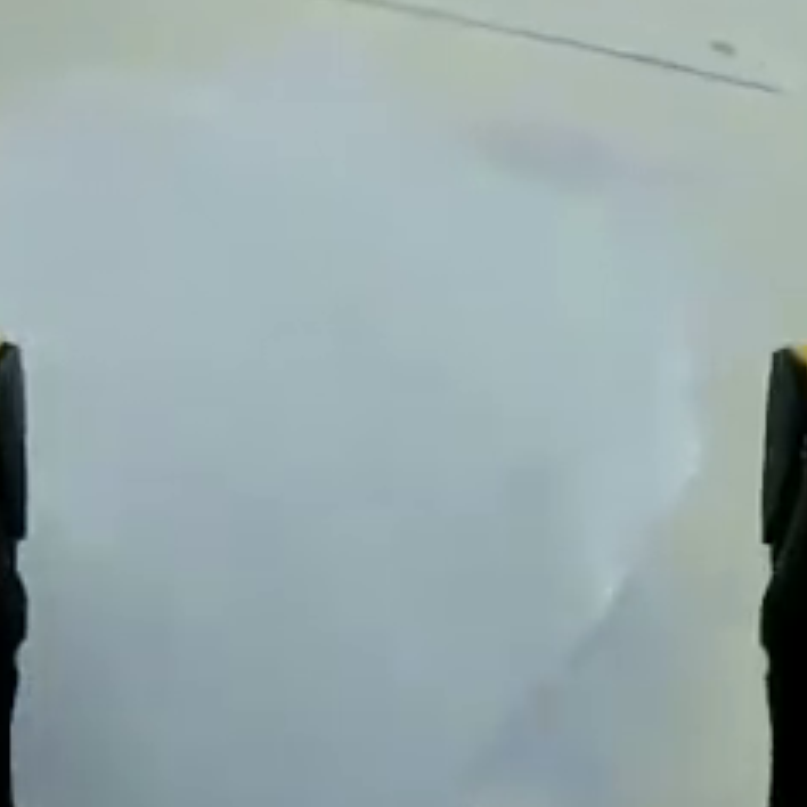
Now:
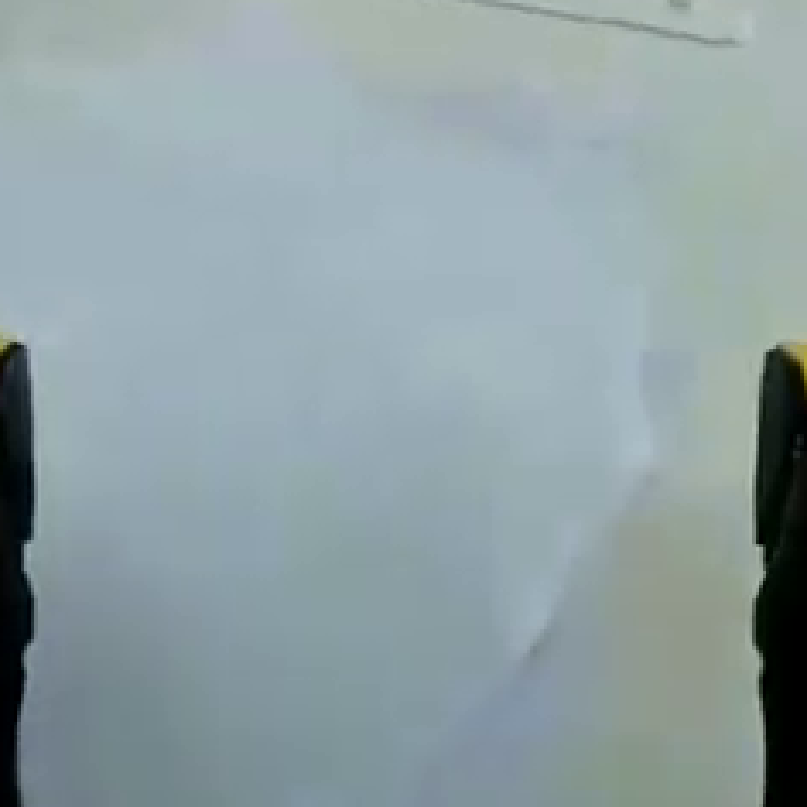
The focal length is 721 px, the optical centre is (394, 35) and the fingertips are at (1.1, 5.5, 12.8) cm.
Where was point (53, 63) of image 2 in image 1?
[94, 72]
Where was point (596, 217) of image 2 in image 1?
[645, 245]
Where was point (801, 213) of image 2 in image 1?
out of view
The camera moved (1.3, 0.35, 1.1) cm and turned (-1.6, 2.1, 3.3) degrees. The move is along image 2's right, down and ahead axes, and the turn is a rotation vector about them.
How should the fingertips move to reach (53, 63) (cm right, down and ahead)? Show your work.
Same point in image 1: (94, 72)
Lens distortion: too large to triangulate
Estimated depth ≈ 31.1 cm
Right of the camera ≈ -16.0 cm
Down from the camera ≈ 1.3 cm
From the fingertips = (right, down, depth) − fingertips = (-16.0, 1.3, 31.1) − (1.1, 5.5, 12.8) = (-17.1, -4.2, 18.3) cm
Would closing now pinch that exact spot? no
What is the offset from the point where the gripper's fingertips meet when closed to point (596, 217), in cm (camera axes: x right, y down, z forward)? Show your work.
Same point in image 1: (645, 245)
Lens distortion: too large to triangulate
Estimated depth ≈ 20.4 cm
Right of the camera ≈ 6.0 cm
Down from the camera ≈ 5.4 cm
From the fingertips = (right, down, depth) − fingertips = (6.0, 5.4, 20.4) − (1.1, 5.5, 12.8) = (4.9, -0.1, 7.6) cm
Would closing now pinch that exact spot? no
